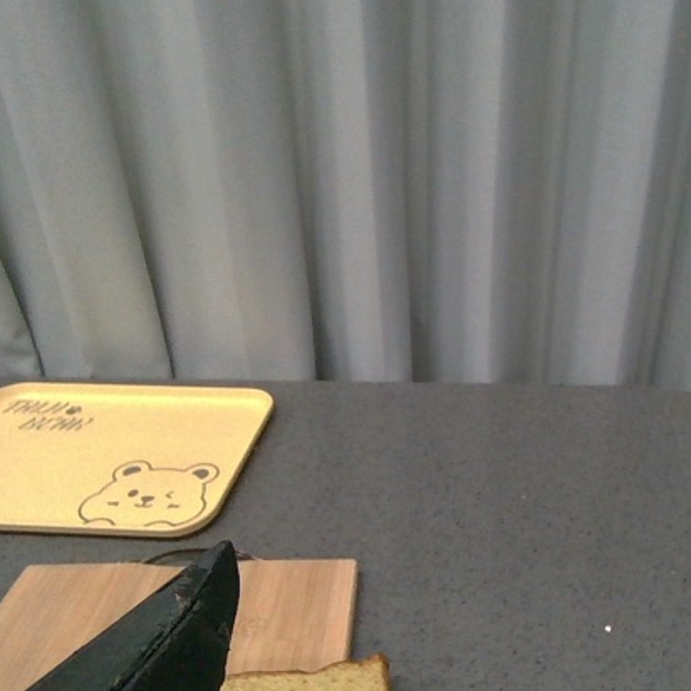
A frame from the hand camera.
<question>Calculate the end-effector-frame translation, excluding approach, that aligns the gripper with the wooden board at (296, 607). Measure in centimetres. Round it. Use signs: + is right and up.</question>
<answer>(-11, -27)</answer>
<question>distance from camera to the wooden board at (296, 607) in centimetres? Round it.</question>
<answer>45</answer>
